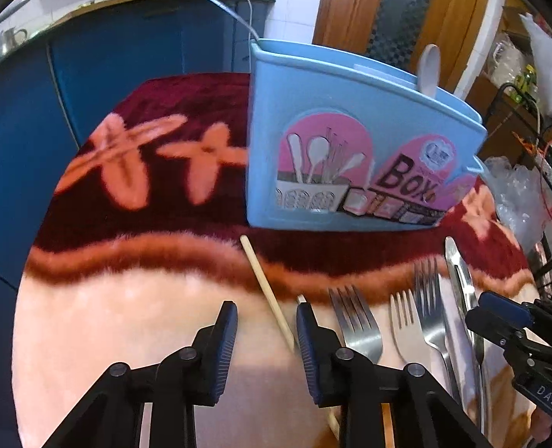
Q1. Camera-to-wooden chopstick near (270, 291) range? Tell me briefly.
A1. Looks like 13 cm.

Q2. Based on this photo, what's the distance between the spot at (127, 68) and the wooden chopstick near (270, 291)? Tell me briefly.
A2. Estimated: 70 cm.

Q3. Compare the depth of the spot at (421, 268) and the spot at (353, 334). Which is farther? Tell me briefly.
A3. The spot at (421, 268) is the more distant one.

